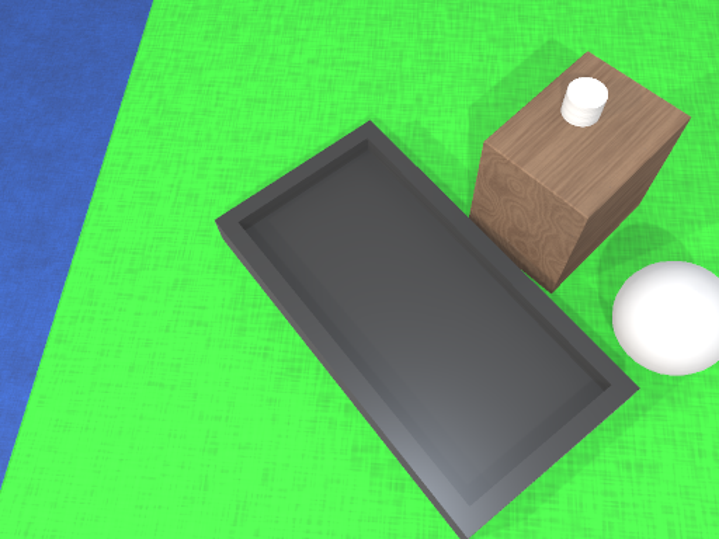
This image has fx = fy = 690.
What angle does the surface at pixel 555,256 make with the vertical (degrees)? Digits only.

0

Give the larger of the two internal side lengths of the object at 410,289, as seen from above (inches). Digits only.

5.7

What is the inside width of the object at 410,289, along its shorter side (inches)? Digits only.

2.7

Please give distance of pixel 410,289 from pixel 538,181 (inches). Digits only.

2.8

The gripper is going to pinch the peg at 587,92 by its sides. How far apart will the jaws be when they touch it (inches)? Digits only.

0.6

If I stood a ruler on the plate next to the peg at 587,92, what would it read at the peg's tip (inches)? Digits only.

0.4

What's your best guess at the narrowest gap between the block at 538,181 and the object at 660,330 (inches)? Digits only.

0.8

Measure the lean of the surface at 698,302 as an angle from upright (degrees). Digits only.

82

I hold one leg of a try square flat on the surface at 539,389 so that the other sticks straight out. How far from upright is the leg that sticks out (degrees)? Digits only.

0

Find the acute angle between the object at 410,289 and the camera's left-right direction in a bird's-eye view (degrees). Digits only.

52

